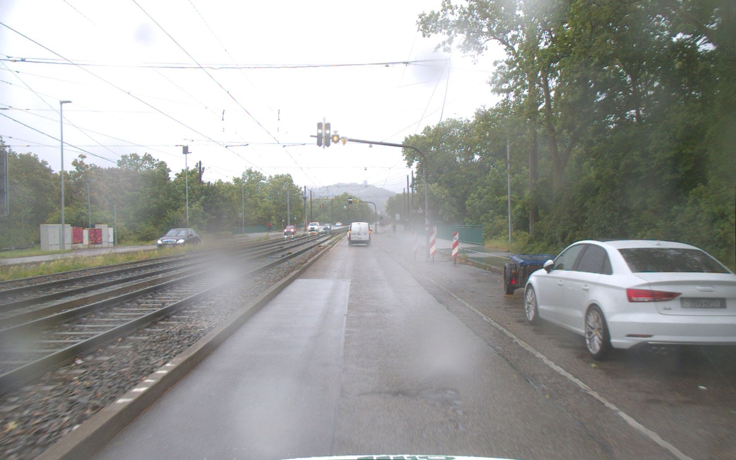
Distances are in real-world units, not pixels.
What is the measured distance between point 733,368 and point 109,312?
9592 mm

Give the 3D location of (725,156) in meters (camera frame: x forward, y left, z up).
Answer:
(14.65, -8.31, 1.58)

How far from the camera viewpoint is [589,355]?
7.19 m

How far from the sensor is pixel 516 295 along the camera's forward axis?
13.8 meters

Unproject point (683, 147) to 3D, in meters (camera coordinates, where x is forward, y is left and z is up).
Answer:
(16.45, -8.22, 2.00)

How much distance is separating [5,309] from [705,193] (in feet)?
51.9

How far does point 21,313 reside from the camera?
1009cm

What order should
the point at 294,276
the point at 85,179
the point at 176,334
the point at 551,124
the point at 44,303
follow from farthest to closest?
the point at 85,179
the point at 551,124
the point at 294,276
the point at 44,303
the point at 176,334

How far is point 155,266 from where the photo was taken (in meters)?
23.7

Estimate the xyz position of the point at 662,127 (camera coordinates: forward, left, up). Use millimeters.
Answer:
(16751, -7815, 2564)

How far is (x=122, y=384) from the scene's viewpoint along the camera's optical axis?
562cm

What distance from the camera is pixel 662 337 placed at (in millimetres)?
6105

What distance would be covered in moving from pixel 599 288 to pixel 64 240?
39495mm

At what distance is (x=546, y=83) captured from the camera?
23613 mm

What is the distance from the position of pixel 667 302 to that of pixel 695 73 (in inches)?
629

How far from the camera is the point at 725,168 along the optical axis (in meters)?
14.5

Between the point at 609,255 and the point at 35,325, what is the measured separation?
8078mm

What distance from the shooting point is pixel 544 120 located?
24605 mm

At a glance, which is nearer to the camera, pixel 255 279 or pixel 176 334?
pixel 176 334

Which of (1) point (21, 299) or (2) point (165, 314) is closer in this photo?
(2) point (165, 314)

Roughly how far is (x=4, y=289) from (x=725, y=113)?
60.6 ft

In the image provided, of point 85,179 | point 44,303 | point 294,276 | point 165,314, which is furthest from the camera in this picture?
point 85,179

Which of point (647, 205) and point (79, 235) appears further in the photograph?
point (79, 235)
